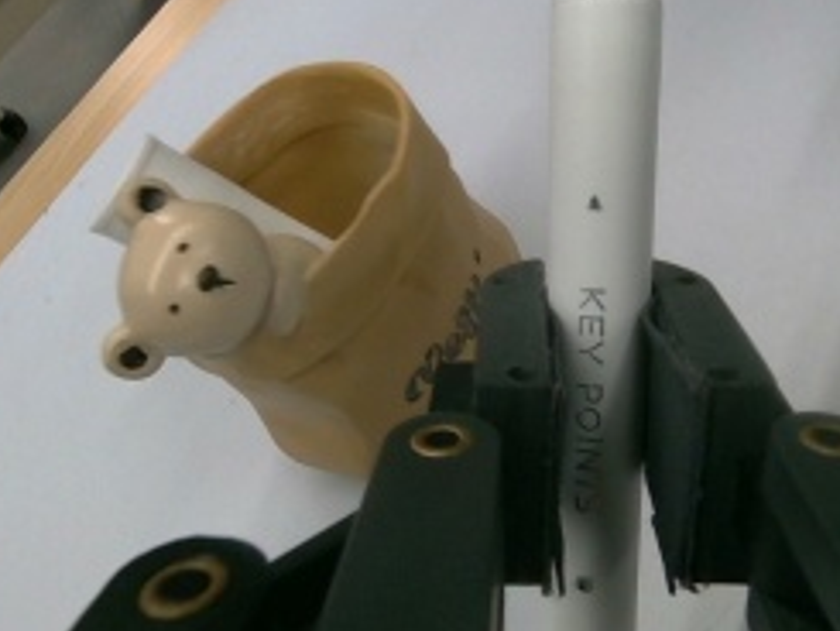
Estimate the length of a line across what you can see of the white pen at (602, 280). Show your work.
True size ≈ 1.2 cm
Edges: (546, 279), (649, 282)
Apparent size = √((649 - 546)² + (282 - 279)²) = 103 px
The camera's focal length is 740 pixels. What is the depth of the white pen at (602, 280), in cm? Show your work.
Depth = focal length × true size / apparent size = 740 × 1.2 / 103 = 8.6 cm
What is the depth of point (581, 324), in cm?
8.7
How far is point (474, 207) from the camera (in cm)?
19.0
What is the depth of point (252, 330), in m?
0.136
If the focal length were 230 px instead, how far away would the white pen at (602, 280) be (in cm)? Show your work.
Depth = focal length × true size / apparent size = 230 × 1.2 / 103 = 2.7 cm
